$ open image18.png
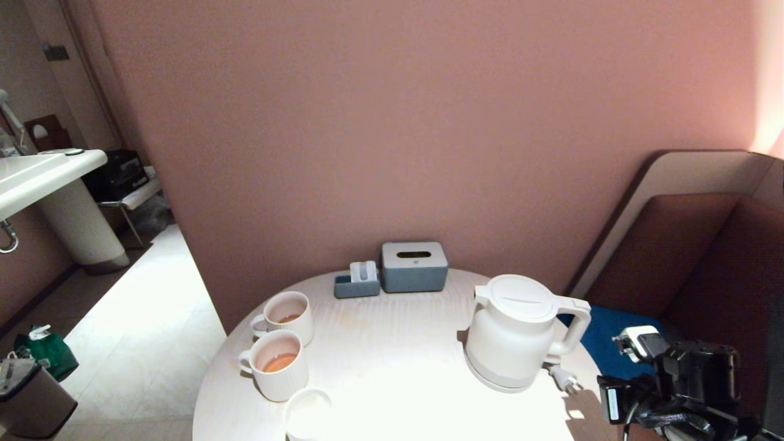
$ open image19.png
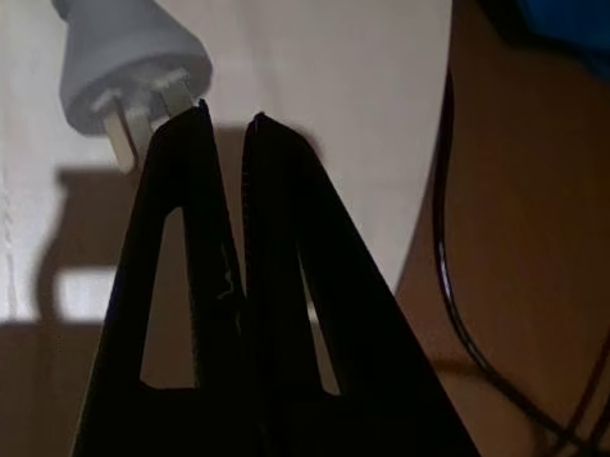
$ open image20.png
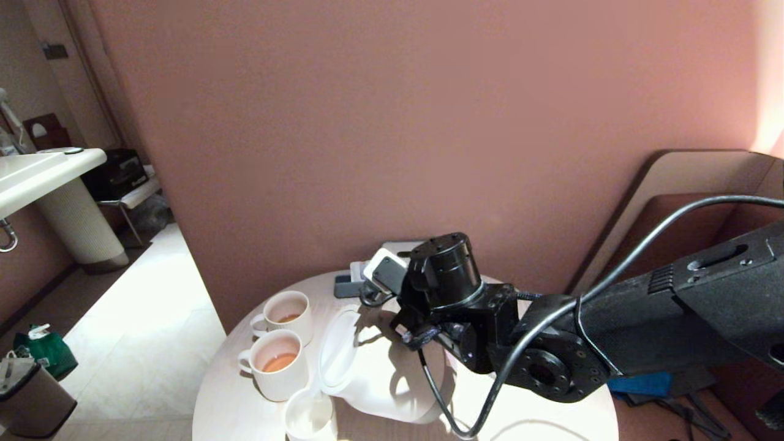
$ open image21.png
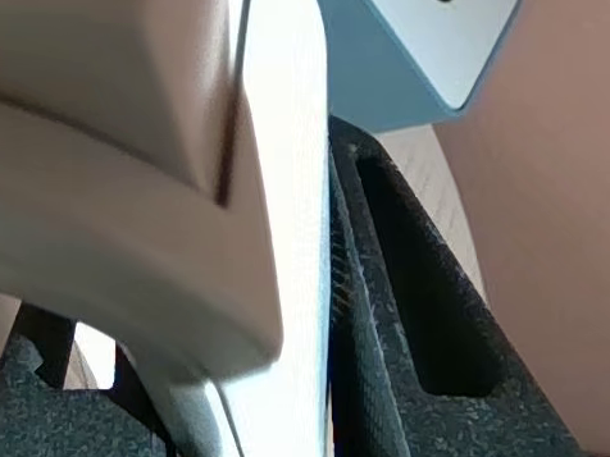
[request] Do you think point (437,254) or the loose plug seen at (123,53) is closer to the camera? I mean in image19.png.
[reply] The loose plug seen at (123,53).
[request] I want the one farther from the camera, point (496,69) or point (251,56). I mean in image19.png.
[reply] Point (496,69).
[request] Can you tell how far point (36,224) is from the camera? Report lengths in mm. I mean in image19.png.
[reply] 200 millimeters.
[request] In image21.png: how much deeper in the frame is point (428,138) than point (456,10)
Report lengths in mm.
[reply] 127 millimeters.
